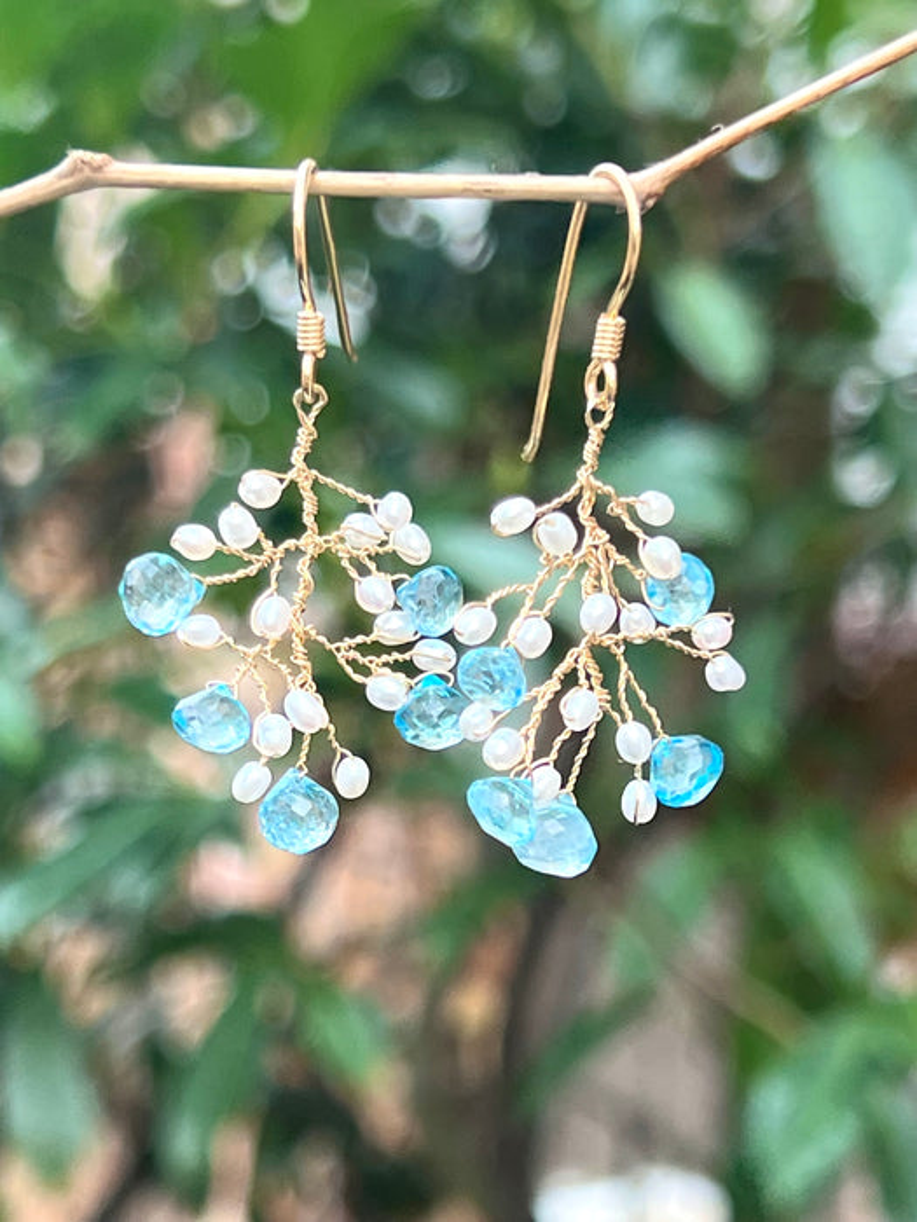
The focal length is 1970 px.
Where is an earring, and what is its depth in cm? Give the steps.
Position in the image: (601, 615)
Edges: (570, 871), (617, 170)
Size in pixels = √((617 − 570)² + (871 − 170)²) = 703 px
Real size ≈ 4.8 cm
Depth = focal length × real size / size in pixels = 1970 × 4.8 / 703 = 13.5 cm
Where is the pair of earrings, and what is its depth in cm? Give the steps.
Position in the image: (439, 610)
Edges: (124, 573), (743, 672)
Size in pixels = √((743 − 124)² + (672 − 573)²) = 627 px
Real size ≈ 4.3 cm
Depth = focal length × real size / size in pixels = 1970 × 4.3 / 627 = 13.5 cm
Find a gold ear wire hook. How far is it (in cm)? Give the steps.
Position in the image: (606, 318)
Edges: (530, 461), (624, 171)
Size in pixels = √((624 − 530)² + (461 − 171)²) = 305 px
Real size ≈ 2.1 cm
Depth = focal length × real size / size in pixels = 1970 × 2.1 / 305 = 13.6 cm
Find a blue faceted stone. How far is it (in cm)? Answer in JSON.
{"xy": [158, 592], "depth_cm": 13.3}
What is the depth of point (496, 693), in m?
0.133
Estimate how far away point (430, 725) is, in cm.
13.7
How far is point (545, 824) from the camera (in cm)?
13.1
